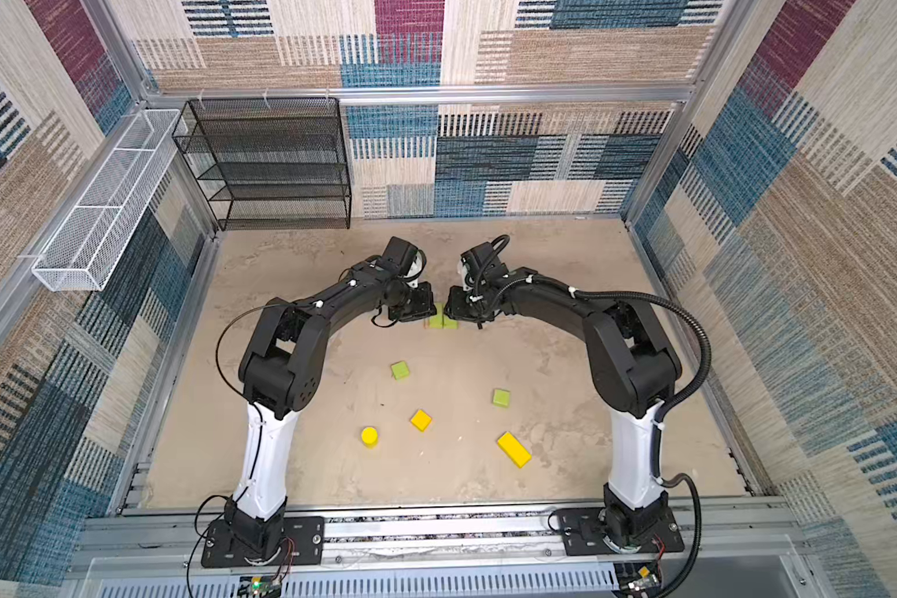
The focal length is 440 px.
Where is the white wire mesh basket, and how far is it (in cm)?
(94, 229), 75.3 cm
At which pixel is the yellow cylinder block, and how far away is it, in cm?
(370, 437), 83.5 cm
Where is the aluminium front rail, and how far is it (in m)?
(754, 550), 0.739 m
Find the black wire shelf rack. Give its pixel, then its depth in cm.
(260, 165), 112.6 cm
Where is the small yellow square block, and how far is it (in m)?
(421, 420), 0.873 m
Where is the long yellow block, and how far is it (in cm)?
(508, 442), 84.6 cm
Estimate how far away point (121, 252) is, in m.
0.72
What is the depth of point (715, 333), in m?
0.95
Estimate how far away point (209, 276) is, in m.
1.15
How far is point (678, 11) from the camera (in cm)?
84.9
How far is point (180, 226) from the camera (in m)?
1.13
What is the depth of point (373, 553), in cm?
73.8
